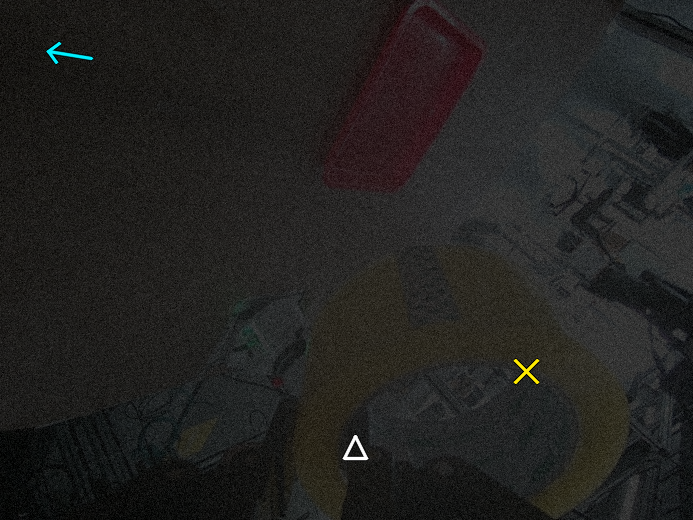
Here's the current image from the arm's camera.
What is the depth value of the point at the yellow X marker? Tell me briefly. 11.9 cm, roughly.
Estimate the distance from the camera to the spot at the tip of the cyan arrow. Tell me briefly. The depth is 39.5 cm.
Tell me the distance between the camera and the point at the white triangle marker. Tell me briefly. Maybe 12.8 cm.
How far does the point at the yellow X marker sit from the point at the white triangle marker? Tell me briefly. I get 5.6 cm.
